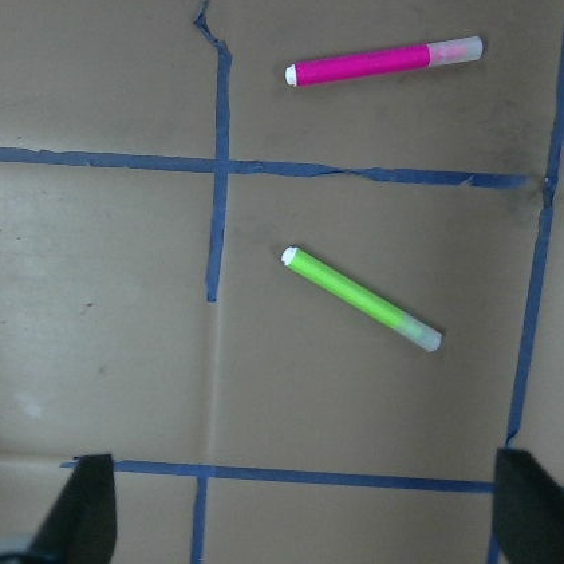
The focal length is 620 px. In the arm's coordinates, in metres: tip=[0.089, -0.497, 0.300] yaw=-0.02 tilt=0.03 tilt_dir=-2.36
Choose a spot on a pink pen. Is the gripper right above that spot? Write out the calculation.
Pink pen: at (378, 62)
Spot straight below the gripper: (280, 274)
Error right in the image ~ 0.068 m
Error up in the image ~ 0.149 m
Image right, in the arm's axes = (cos(yaw), sin(yaw)) = (cos(-0.02), sin(-0.02)) = (1.000, -0.020)
Image up, in the arm's axes = (-sin(yaw), cos(yaw)) = (0.020, 1.000)
Move = error right * image right + error up * image up = 0.068 * (1.000, -0.020) + 0.149 * (0.020, 1.000) = (0.071, 0.148) m
New position = tip + move = (0.089, -0.497) + (0.071, 0.148) = (0.160, -0.349) m
Distance to move = sqrt(0.071**2 + 0.148**2) = 0.164 m
Lined up (within 0.02 m)? 0.164 >= 0.02, so no
